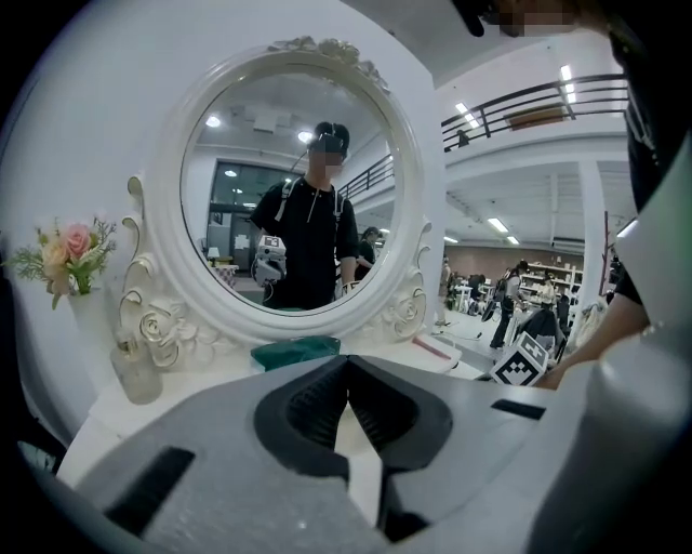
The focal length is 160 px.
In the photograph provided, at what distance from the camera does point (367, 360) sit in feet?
0.32

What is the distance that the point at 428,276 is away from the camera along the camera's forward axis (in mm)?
485

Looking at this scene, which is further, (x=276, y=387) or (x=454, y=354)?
(x=454, y=354)

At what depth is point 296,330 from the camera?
0.26 meters

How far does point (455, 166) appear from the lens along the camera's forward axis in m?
1.97

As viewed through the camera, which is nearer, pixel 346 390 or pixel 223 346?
pixel 346 390

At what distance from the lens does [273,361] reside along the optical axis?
0.20m

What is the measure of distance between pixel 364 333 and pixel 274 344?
20.0 centimetres

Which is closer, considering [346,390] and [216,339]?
[346,390]

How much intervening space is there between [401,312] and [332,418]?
0.33m

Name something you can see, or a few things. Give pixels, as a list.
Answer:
- round mirror [291,195]

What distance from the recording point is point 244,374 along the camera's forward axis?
0.23 metres

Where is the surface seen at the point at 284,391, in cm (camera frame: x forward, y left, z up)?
(6.2, 2.7, -5.2)

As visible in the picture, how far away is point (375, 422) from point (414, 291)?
374mm

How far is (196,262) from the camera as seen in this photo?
0.20 m

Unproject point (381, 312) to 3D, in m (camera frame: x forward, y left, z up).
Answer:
(0.364, -0.081, -0.084)

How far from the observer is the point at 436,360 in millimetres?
324

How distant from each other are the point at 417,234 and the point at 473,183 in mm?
2797
